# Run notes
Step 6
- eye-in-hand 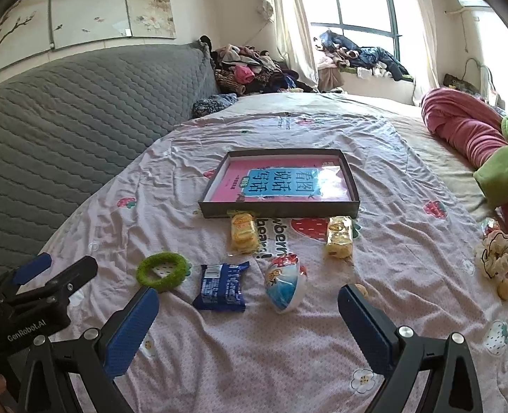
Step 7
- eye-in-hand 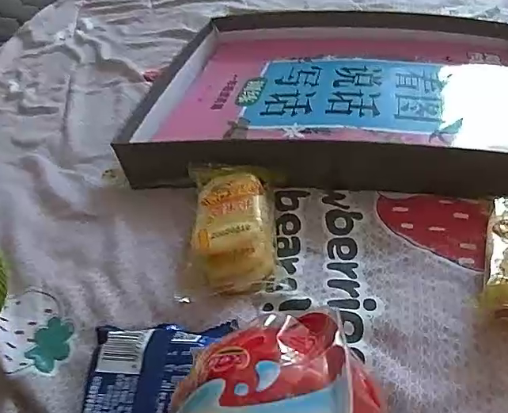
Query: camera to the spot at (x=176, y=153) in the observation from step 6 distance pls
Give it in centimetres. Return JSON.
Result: {"result_cm": 70.8}
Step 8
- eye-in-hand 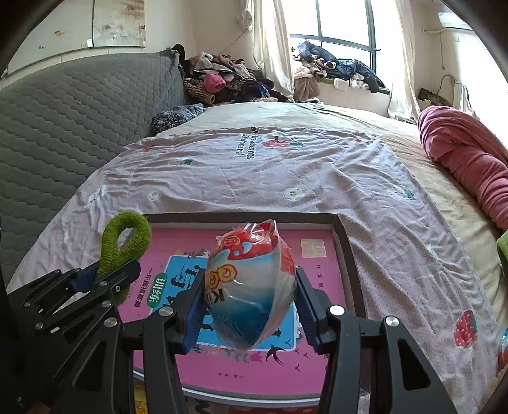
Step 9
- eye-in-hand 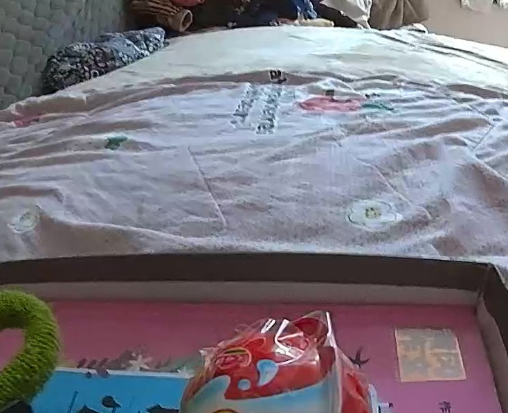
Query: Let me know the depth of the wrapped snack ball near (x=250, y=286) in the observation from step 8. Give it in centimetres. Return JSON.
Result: {"result_cm": 8.0}
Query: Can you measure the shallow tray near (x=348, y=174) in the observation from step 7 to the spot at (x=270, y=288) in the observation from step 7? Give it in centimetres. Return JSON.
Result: {"result_cm": 9.5}
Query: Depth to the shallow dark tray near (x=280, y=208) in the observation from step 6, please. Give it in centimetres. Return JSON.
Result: {"result_cm": 38.4}
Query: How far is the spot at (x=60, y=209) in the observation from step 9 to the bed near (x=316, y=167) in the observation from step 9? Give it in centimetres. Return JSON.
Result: {"result_cm": 20.8}
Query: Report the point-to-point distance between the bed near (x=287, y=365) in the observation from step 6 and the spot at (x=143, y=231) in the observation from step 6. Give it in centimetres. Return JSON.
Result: {"result_cm": 34.9}
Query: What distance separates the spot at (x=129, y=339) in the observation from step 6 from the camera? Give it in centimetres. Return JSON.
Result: {"result_cm": 6.7}
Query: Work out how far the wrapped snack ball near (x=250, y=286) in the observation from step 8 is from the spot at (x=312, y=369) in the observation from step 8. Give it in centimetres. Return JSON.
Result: {"result_cm": 14.1}
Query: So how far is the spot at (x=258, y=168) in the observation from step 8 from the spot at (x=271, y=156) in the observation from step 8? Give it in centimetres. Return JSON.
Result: {"result_cm": 7.4}
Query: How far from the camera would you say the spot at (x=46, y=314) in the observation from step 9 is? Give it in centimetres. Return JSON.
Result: {"result_cm": 16.2}
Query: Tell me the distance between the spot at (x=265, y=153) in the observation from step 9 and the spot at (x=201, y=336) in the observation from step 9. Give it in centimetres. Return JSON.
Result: {"result_cm": 20.0}
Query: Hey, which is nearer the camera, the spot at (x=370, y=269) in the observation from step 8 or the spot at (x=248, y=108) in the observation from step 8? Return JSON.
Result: {"result": "spot at (x=370, y=269) in the observation from step 8"}
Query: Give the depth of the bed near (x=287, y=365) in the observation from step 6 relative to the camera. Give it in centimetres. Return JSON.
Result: {"result_cm": 17.7}
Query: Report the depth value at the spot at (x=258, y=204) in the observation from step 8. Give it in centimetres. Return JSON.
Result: {"result_cm": 31.9}
